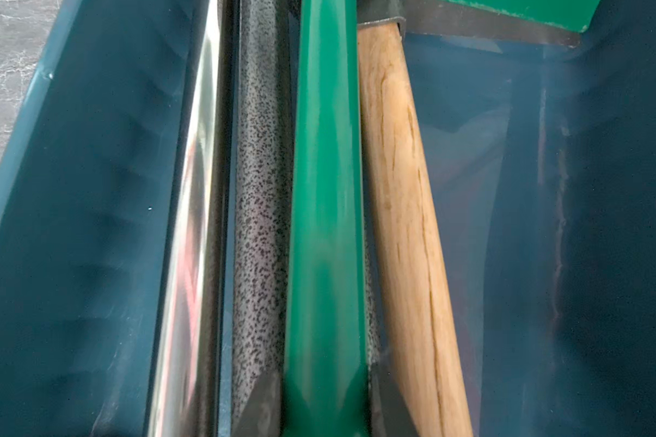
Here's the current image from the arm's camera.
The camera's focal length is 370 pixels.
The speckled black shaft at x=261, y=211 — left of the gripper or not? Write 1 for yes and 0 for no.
1
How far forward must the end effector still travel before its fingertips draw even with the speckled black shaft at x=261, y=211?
That'd be 55 mm.
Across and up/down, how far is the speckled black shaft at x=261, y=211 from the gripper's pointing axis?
Go 23 mm to the left and 23 mm up.
